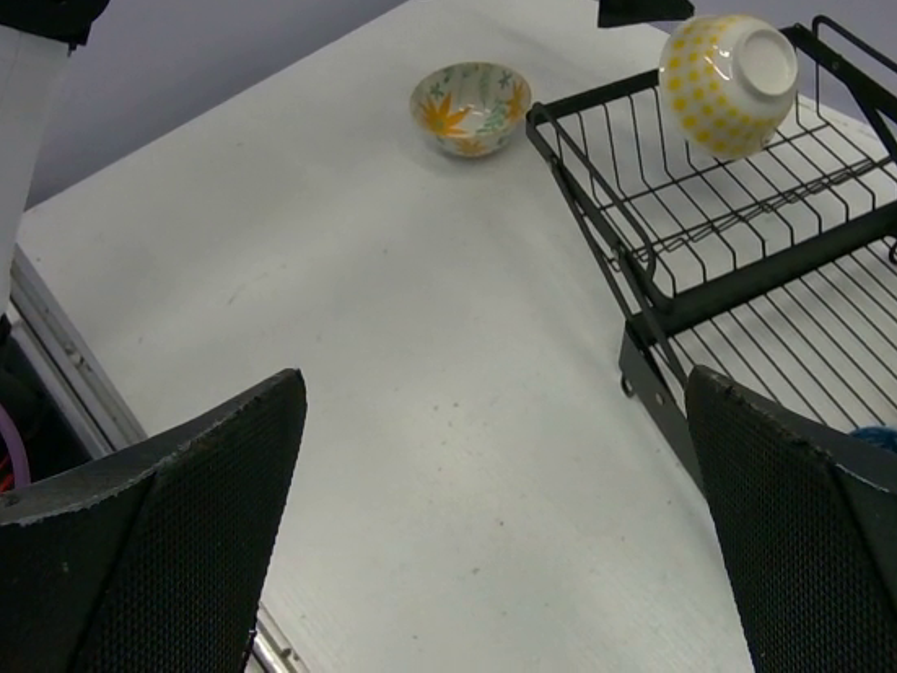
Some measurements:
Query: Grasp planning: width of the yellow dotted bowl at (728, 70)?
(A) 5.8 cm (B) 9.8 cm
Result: (B)
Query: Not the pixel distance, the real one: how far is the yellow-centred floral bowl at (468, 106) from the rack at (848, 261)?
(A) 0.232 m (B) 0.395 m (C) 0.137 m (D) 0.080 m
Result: (B)
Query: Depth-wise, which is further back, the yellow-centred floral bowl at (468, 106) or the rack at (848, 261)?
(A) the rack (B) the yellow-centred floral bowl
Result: (B)
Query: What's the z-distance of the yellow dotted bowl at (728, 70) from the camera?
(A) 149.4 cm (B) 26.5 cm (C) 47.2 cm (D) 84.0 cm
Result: (C)
